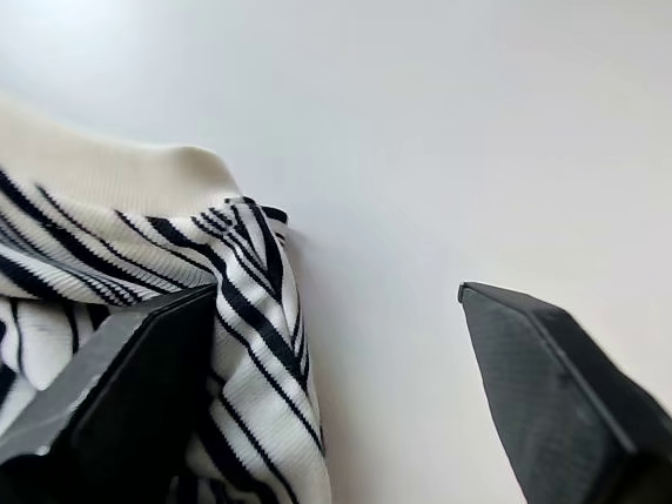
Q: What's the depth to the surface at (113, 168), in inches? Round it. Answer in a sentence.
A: Its depth is about 4 inches.
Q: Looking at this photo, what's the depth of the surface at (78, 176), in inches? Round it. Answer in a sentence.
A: I'd estimate 4 inches.
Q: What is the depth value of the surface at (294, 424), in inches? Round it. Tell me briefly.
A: 3 inches or so.
